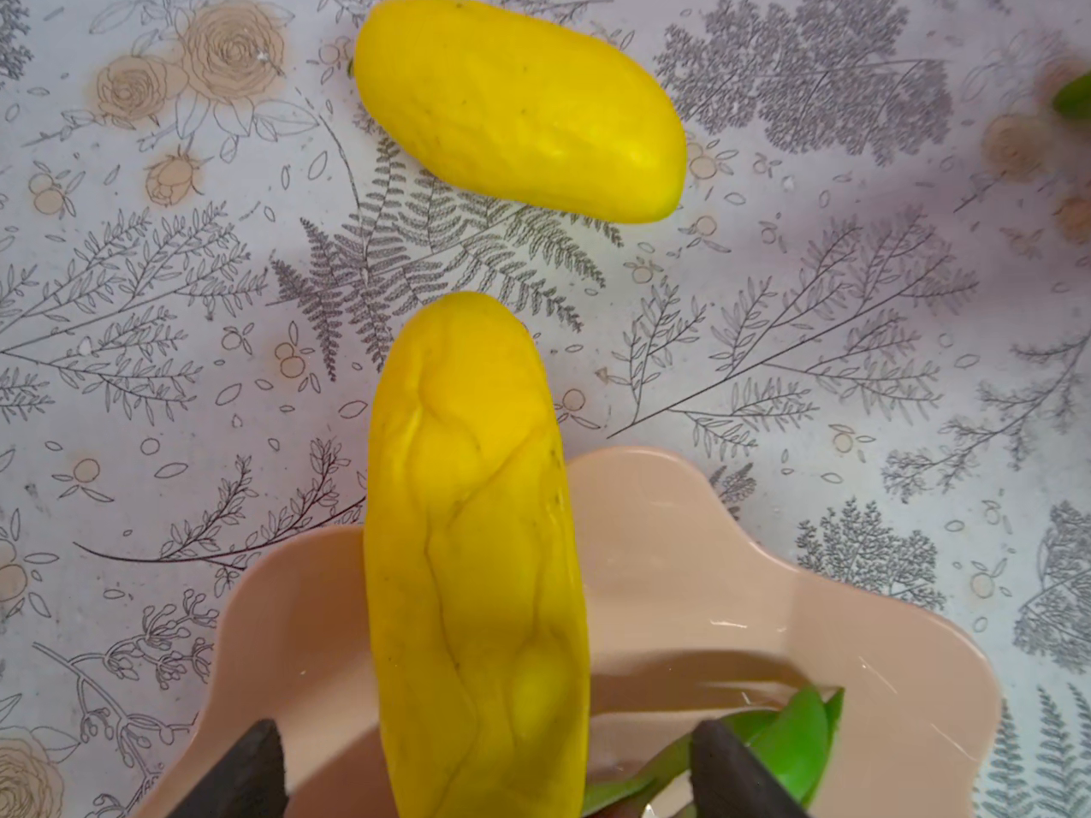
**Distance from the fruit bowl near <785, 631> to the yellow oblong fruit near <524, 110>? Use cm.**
About 16.2 cm

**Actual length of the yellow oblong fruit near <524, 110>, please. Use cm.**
About 11.5 cm

